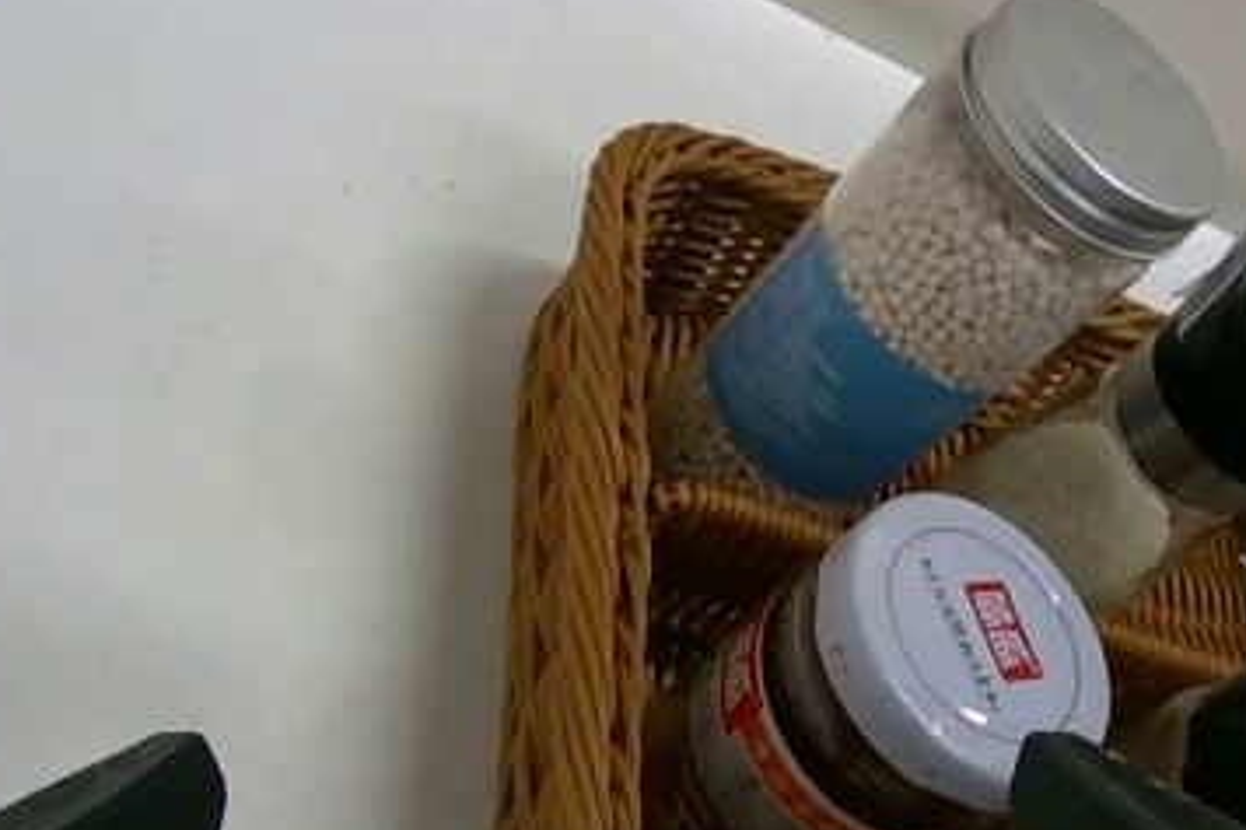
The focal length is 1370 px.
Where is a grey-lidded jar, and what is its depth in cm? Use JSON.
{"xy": [1048, 166], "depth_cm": 24.9}
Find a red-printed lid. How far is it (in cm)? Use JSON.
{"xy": [964, 649], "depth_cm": 24.7}
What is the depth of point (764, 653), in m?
0.262
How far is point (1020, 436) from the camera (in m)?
0.374
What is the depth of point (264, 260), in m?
0.348
